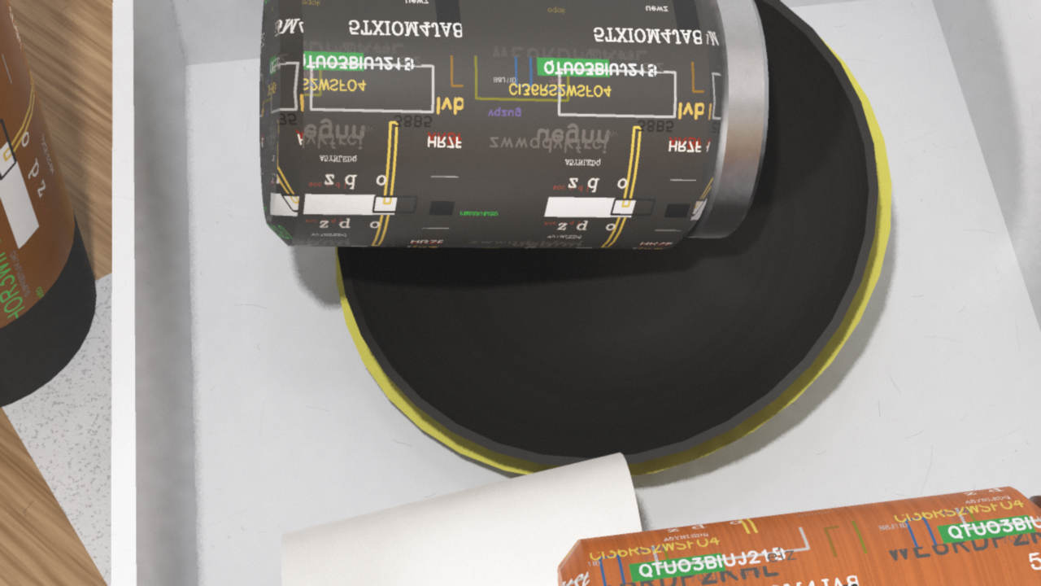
Camera-to-jar at (510,121) range?
58.0 cm.
Say which is more distant from the camera: point (922,542) or point (975,303).
Point (975,303).
What distance is there between the jar at (510,121) and point (131,132)?
11.2 cm.
